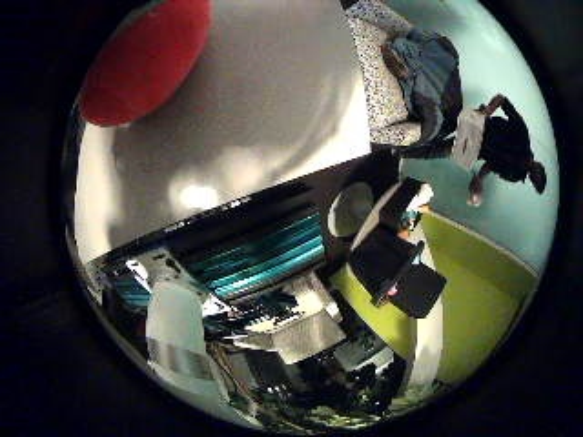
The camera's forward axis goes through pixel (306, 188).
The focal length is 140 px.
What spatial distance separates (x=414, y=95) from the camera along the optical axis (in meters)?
0.60

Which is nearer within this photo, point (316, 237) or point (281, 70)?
point (281, 70)

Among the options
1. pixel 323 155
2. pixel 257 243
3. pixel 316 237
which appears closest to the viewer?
pixel 323 155

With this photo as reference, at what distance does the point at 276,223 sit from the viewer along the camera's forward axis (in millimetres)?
190

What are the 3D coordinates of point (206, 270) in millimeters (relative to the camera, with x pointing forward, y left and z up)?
(159, 159, -133)

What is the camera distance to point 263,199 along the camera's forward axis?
201 millimetres

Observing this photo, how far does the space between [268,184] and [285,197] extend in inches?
2.88

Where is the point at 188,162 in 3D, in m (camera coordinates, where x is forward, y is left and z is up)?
(0.088, 0.099, 0.019)

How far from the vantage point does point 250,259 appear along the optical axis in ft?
0.62

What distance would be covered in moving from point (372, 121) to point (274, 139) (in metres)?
0.69

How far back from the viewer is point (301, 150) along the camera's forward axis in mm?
132

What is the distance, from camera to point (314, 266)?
26.3 centimetres

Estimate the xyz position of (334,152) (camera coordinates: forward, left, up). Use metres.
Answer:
(0.151, -0.030, 0.038)

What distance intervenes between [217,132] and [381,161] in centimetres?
159.6

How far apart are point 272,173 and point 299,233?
0.426 feet

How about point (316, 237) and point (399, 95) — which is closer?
point (316, 237)

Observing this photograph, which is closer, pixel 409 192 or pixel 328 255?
pixel 409 192

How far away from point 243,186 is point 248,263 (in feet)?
0.48

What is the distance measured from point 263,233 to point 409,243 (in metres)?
0.73

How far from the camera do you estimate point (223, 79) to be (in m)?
0.08

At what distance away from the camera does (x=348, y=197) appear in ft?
4.20

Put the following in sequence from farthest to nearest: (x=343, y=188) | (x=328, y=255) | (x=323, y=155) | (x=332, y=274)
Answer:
1. (x=332, y=274)
2. (x=328, y=255)
3. (x=343, y=188)
4. (x=323, y=155)

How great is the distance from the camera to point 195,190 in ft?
0.32
